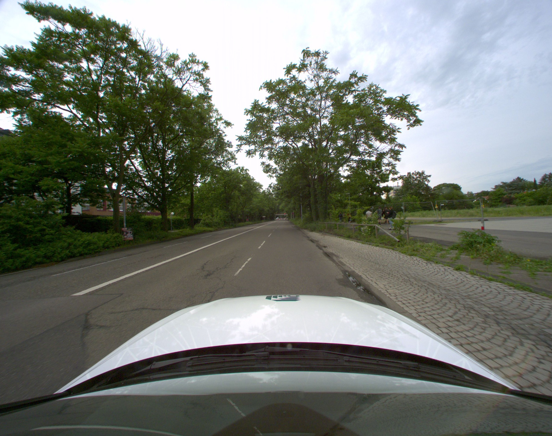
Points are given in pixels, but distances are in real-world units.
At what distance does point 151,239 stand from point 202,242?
6441 mm

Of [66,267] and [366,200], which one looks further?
[366,200]

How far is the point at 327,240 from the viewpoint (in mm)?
12161

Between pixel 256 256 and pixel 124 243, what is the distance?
37.0 feet

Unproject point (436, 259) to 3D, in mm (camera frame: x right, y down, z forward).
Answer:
(4286, 1156, 5657)

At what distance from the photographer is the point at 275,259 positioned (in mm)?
7350

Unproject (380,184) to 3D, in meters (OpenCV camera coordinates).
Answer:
(15.41, -4.90, 31.66)

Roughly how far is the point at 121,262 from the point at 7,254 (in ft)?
14.4

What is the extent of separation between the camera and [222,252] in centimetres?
909

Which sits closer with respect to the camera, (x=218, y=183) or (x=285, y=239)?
(x=285, y=239)

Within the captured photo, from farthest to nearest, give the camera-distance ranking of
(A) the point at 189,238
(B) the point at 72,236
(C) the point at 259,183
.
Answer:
(C) the point at 259,183 > (A) the point at 189,238 > (B) the point at 72,236

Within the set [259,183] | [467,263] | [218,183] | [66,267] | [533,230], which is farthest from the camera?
[259,183]

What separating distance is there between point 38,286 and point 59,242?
6.54 meters

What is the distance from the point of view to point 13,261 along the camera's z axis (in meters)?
8.13

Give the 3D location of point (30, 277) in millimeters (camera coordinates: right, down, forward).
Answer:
(-8133, 1954, 6733)

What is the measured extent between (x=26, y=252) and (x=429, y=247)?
51.9 ft

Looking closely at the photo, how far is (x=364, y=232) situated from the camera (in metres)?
12.7

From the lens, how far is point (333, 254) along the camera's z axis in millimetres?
8052

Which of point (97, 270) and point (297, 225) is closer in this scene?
point (97, 270)

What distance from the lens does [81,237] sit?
1135 centimetres

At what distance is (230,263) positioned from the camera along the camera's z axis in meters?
6.85

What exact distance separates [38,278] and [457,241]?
43.2 ft

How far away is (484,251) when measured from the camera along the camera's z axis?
5416 mm
